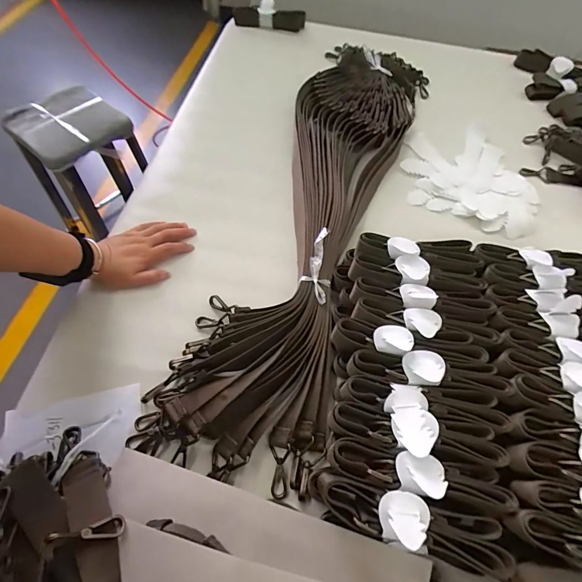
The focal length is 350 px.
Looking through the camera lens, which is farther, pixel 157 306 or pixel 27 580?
pixel 157 306

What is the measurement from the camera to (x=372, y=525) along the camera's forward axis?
0.354 meters

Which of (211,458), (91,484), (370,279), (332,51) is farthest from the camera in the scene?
(332,51)

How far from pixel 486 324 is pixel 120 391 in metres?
0.506

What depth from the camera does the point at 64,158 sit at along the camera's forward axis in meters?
1.002

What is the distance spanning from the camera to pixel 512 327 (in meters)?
0.484

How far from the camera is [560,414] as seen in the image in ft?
1.383

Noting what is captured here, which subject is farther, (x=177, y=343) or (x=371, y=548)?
(x=177, y=343)

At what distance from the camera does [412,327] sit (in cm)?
46.0

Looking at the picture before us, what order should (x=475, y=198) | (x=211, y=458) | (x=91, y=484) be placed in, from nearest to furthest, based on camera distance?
(x=91, y=484), (x=211, y=458), (x=475, y=198)

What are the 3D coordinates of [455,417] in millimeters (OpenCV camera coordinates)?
(191, 148, 410)

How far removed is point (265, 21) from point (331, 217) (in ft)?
2.270

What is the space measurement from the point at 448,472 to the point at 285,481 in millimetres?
187

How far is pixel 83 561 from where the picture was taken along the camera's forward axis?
308mm

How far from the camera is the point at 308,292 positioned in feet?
1.757

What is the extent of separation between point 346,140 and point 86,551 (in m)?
0.751

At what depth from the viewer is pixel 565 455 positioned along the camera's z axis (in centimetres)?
39.8

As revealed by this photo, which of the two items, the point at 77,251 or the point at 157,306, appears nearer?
the point at 77,251

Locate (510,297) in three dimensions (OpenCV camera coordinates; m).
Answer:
(0.315, 0.009, 0.506)

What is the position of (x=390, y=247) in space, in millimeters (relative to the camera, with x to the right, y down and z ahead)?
(150, -66, 529)

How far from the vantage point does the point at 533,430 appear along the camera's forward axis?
41.4 cm

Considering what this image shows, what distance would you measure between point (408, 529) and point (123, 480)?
0.305 metres

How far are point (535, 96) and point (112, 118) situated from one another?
3.865 ft
